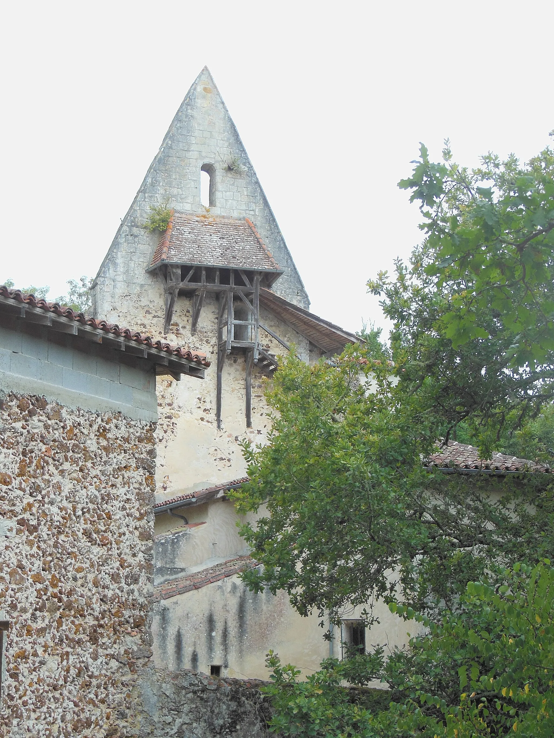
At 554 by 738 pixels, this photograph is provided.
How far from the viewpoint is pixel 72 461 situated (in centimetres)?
1052

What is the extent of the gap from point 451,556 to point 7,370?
20.0 feet

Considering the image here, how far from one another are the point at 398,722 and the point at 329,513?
3.90 metres

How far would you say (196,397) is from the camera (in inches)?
891

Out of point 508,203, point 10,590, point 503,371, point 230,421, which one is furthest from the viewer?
point 230,421

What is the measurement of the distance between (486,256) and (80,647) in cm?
628

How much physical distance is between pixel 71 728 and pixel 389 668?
3810 mm

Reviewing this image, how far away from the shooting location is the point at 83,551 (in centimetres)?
1043

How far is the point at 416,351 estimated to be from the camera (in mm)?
13406

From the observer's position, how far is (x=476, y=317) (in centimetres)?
1172

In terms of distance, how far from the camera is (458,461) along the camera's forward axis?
1581 centimetres

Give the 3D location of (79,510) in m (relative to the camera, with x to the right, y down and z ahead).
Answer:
(-2.31, 1.66, 10.48)

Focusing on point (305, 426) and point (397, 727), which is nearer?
point (397, 727)

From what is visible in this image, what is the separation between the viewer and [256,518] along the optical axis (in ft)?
57.1

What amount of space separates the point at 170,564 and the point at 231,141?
13.1m

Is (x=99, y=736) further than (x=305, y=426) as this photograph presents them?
No

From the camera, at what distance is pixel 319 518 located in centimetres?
1238

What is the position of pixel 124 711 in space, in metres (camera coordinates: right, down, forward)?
(-1.79, 4.03, 10.51)

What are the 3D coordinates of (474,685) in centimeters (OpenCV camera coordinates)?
(165, 266, 751)

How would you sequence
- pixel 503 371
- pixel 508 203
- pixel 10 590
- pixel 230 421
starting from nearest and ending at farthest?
pixel 508 203 < pixel 10 590 < pixel 503 371 < pixel 230 421

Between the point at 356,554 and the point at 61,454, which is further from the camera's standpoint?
the point at 356,554

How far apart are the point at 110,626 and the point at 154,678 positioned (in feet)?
2.90

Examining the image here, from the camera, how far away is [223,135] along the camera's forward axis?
83.2ft
